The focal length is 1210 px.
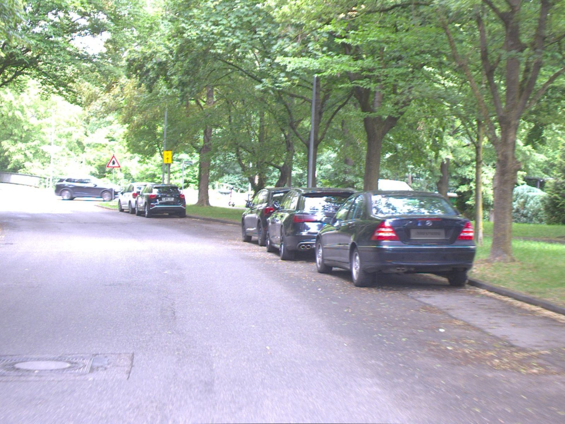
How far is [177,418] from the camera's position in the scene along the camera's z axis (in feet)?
26.1

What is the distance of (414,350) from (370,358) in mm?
648

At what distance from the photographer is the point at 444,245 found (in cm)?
1698

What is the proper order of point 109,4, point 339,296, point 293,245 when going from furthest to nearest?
point 109,4 > point 293,245 > point 339,296

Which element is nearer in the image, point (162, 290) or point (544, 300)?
point (544, 300)

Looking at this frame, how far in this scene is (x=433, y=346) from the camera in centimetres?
1142

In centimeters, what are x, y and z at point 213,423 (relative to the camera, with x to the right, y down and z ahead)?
(-44, 134, 775)

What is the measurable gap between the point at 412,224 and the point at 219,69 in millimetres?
32047

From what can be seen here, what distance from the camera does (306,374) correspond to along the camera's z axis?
32.0ft

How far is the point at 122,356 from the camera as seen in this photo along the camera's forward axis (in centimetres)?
1051

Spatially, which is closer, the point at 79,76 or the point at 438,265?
the point at 438,265

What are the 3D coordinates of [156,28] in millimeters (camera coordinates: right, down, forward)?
(-5301, -7639, 50804)

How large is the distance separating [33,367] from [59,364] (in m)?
0.34

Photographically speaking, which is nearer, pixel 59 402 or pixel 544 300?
pixel 59 402

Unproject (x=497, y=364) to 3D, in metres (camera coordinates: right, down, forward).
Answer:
(1.84, 1.30, 10.39)

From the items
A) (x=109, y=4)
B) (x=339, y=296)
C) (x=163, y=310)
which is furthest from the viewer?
(x=109, y=4)

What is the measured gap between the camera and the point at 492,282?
58.8 ft

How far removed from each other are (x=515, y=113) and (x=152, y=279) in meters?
6.42

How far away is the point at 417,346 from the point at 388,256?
567cm

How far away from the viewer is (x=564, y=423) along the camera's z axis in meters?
7.76

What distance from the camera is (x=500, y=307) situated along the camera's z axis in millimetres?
15262

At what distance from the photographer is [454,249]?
1693cm

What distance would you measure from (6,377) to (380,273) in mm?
8718
